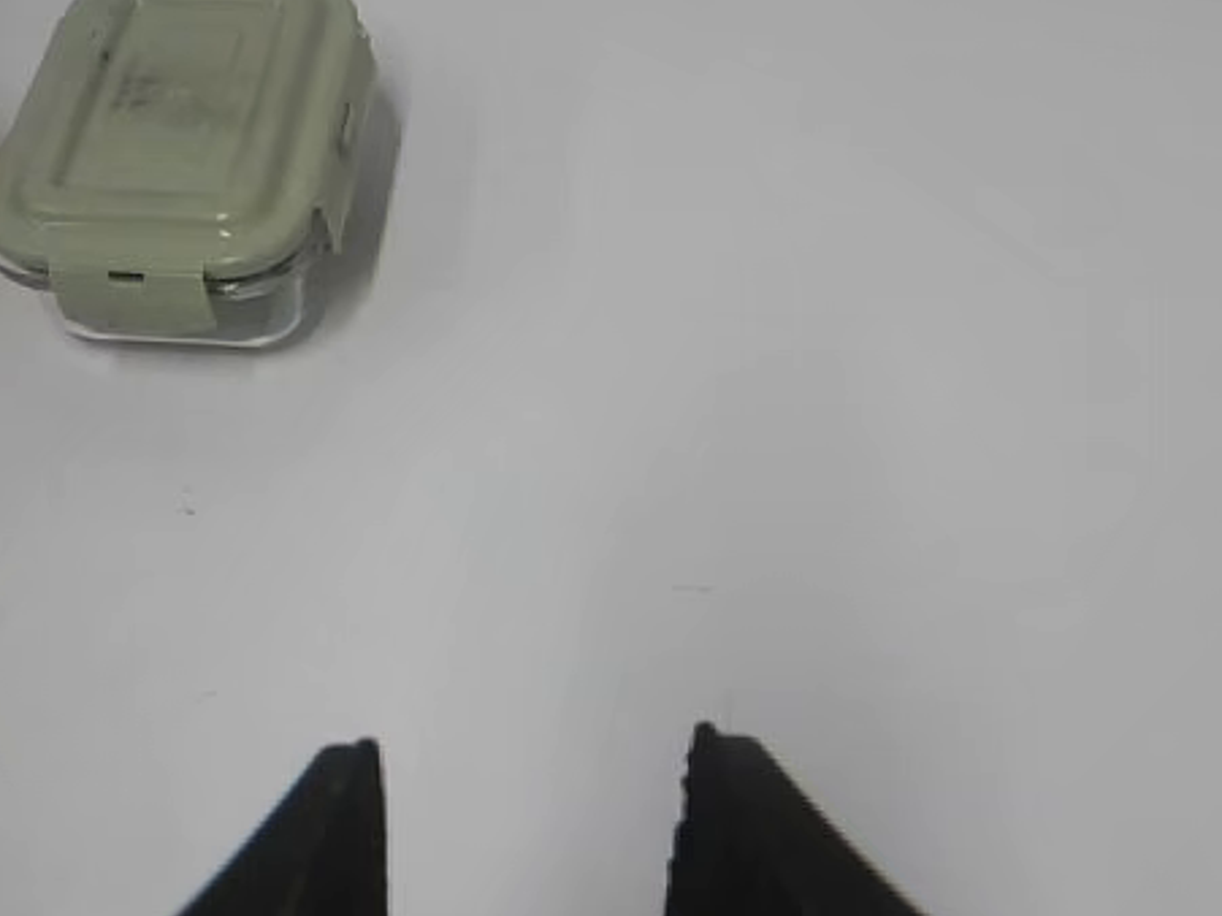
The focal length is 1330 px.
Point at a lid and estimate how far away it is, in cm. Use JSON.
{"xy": [177, 153], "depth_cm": 40.4}
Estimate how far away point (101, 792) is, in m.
0.352
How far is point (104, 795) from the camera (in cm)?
35.2
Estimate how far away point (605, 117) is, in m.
0.499
